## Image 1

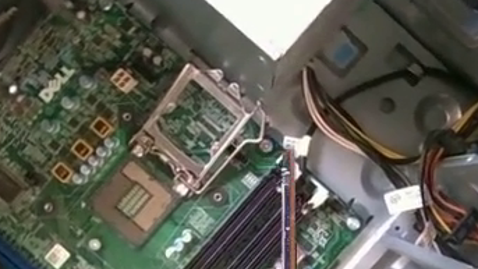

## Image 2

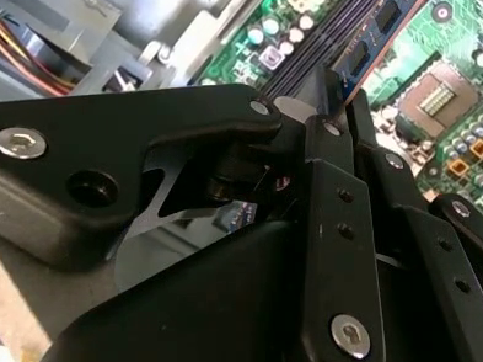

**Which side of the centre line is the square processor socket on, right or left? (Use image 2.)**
right

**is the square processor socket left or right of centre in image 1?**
left

